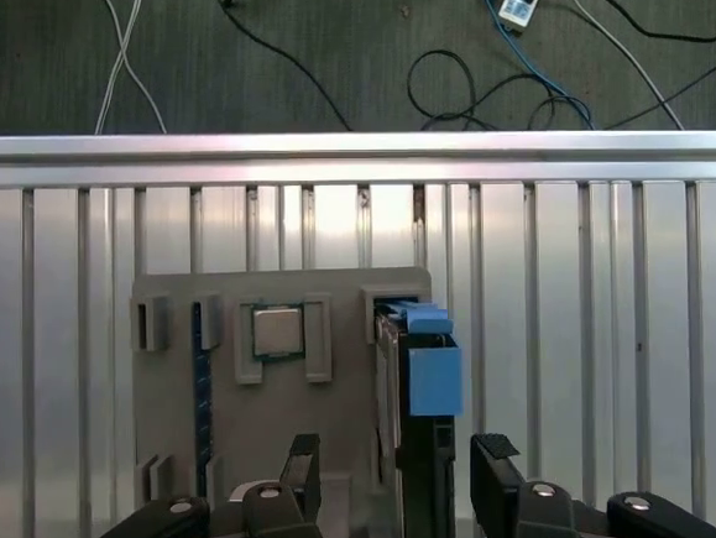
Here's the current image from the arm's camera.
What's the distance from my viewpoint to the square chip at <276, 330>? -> Looks like 332 millimetres.
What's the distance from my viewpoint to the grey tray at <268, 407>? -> Looks like 340 millimetres.
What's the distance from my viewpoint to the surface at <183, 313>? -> Looks like 341 millimetres.
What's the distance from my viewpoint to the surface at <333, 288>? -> Looks like 341 millimetres.
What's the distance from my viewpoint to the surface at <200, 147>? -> Looks like 351 millimetres.
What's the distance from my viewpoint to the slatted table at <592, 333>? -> Looks like 353 millimetres.
